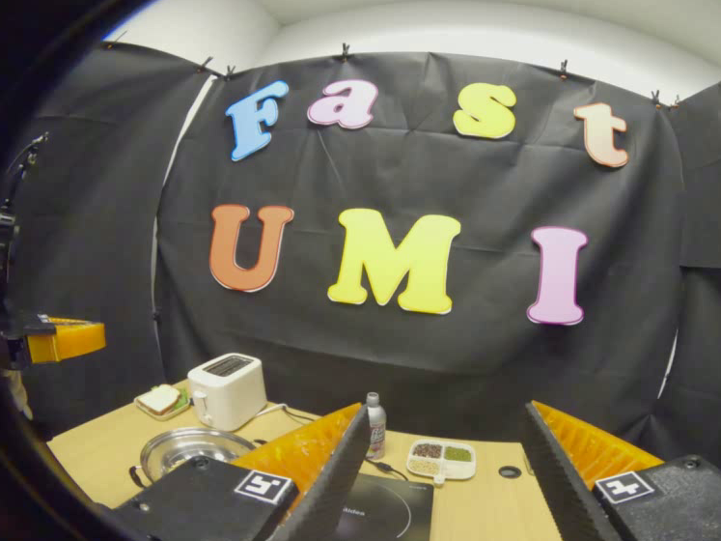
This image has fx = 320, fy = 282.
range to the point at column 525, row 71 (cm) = 84.7
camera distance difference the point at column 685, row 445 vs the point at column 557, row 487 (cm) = 28.2
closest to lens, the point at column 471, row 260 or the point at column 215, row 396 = point at column 215, row 396
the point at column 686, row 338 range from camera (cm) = 49.1
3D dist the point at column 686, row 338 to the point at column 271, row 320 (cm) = 129.5
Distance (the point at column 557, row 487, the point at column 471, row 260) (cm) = 81.6
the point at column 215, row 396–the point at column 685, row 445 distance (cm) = 128.1
